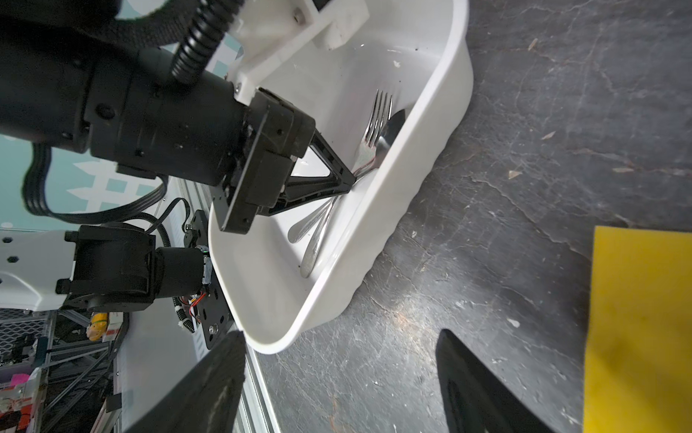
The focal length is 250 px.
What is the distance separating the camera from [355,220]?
129 mm

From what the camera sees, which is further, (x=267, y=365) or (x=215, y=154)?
(x=267, y=365)

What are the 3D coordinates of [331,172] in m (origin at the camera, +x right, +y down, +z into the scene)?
(-0.012, -0.033, 0.199)

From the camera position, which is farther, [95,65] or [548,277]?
[548,277]

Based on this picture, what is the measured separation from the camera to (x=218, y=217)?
13.3 cm

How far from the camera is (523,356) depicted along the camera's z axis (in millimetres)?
135

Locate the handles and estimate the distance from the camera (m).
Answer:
[317, 239], 0.235 m

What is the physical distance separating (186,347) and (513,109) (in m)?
0.49

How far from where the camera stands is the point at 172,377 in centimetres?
40.5

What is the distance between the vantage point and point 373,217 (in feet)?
0.46

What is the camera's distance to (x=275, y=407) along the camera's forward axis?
249 mm

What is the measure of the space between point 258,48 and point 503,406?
0.16 m

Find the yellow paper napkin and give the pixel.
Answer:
(647,320)

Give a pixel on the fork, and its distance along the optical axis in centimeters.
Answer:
(377, 118), 20.8 centimeters

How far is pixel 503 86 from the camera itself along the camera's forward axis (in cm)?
15.3

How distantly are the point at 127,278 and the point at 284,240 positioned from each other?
171 mm

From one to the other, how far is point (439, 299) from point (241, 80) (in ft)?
0.53

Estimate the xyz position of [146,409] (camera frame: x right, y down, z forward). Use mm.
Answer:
(-360, 324, 457)

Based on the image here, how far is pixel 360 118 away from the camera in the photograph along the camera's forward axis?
0.22 metres

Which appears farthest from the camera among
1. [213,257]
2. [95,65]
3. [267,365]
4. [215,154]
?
[267,365]
